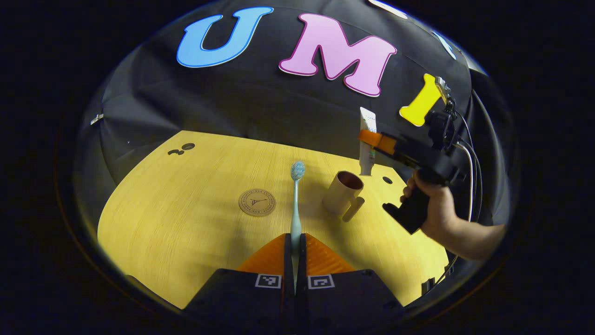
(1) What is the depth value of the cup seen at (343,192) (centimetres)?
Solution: 32.2 centimetres
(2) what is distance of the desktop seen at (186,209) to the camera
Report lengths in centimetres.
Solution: 25.6 centimetres
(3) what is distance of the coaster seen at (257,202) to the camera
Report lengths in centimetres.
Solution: 33.8 centimetres
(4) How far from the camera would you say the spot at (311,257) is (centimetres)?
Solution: 9.3 centimetres
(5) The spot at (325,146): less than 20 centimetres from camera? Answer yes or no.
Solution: no
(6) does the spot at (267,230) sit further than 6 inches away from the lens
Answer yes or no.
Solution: yes
